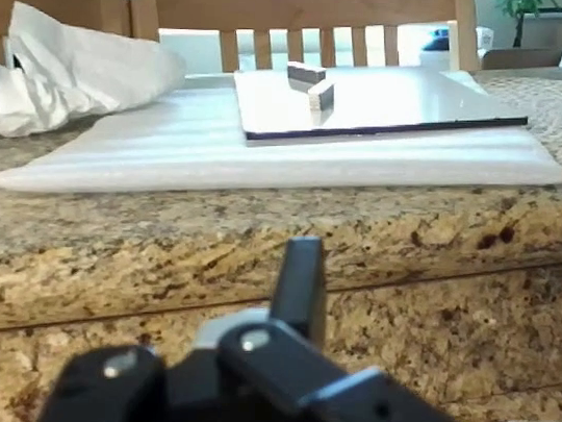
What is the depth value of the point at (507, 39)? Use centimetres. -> 395.1 cm.
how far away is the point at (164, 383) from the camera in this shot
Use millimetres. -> 114 mm.
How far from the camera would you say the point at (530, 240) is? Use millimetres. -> 386 mm.
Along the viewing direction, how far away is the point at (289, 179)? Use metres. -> 0.430 m.
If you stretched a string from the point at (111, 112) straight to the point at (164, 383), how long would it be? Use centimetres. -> 53.7 cm.
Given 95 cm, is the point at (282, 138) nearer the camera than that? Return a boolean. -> True
